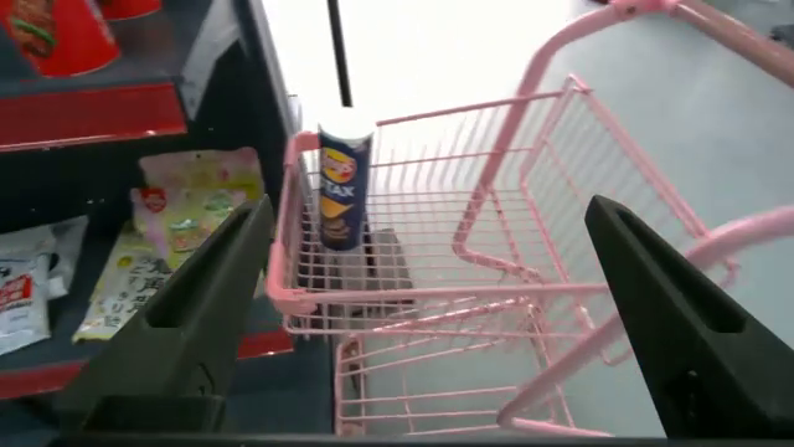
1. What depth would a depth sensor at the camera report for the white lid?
roughly 474mm
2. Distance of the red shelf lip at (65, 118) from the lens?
roughly 339mm
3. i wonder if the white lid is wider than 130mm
no
